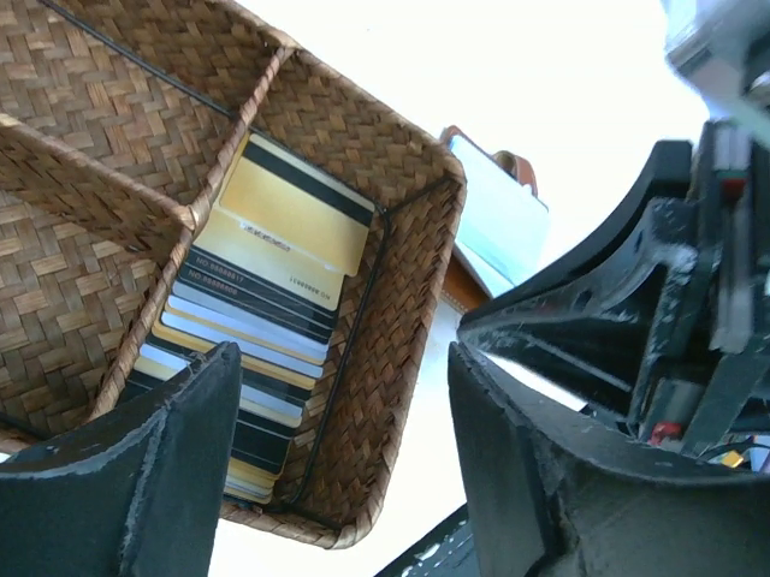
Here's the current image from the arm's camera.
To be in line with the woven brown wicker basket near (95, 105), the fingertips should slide 12.4 cm to the left.
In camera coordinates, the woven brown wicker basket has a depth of 25.8 cm.
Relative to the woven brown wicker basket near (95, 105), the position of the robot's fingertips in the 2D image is lower.
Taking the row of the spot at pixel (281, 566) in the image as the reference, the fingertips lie above it.
